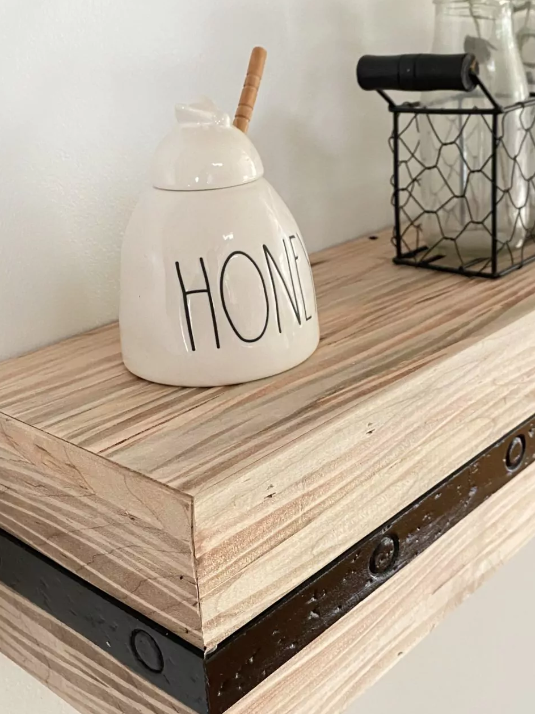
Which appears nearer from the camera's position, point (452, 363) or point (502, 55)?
point (452, 363)

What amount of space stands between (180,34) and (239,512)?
0.36 m

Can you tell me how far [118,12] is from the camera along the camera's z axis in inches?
22.2

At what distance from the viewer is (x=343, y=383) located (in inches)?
18.6

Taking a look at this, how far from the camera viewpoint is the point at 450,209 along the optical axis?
2.17ft

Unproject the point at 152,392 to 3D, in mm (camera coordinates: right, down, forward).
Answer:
(-61, 19, 486)

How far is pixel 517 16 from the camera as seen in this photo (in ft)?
2.33

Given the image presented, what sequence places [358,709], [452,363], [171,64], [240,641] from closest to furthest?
[240,641]
[452,363]
[171,64]
[358,709]

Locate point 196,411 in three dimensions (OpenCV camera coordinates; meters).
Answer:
(-0.04, 0.03, 0.46)

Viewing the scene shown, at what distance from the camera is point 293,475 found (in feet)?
1.37

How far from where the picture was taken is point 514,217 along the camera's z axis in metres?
0.65

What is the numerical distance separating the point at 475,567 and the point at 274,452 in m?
0.24

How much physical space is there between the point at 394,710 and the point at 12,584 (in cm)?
52

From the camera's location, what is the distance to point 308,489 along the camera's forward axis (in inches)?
16.9

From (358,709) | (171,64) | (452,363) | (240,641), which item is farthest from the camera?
(358,709)

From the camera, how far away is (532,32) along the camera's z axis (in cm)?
69

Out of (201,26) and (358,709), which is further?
(358,709)

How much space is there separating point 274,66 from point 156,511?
0.40 m

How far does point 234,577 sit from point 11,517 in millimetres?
155

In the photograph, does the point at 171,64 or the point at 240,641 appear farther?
the point at 171,64

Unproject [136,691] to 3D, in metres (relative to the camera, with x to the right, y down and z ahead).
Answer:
(-0.06, 0.17, 0.46)

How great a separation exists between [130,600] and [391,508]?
0.47 feet

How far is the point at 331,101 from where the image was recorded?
2.35 ft
